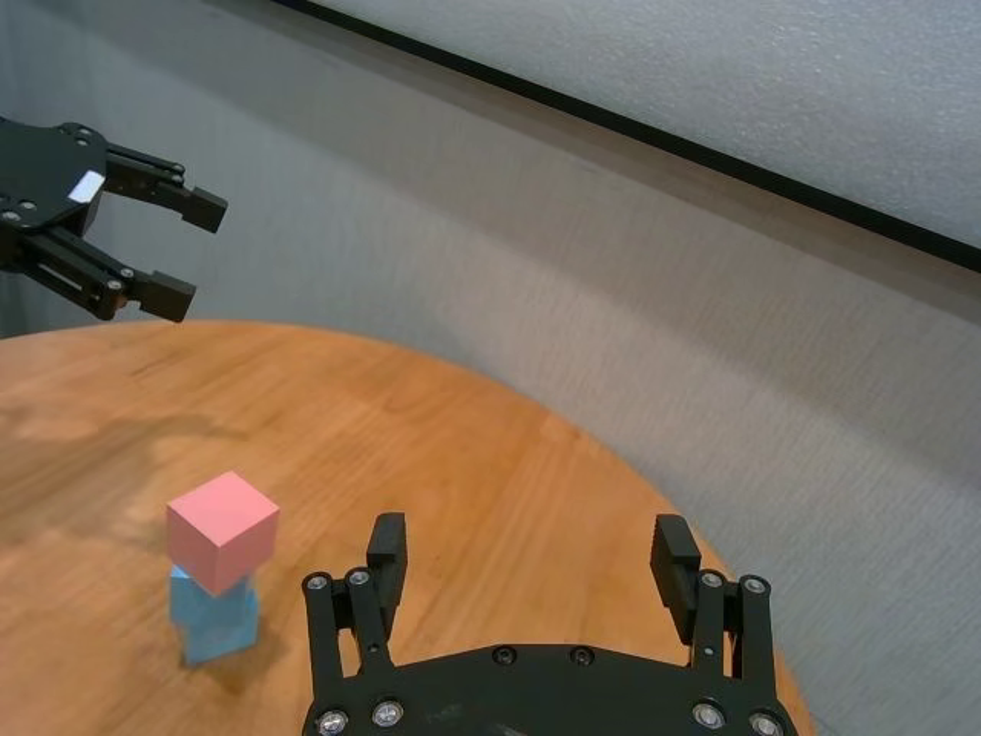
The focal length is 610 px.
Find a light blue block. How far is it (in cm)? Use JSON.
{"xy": [192, 604], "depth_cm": 25.2}
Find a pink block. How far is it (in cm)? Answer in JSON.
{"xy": [223, 522], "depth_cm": 23.3}
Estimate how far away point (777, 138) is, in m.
0.369
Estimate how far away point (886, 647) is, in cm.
43.5
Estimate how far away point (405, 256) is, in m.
0.599
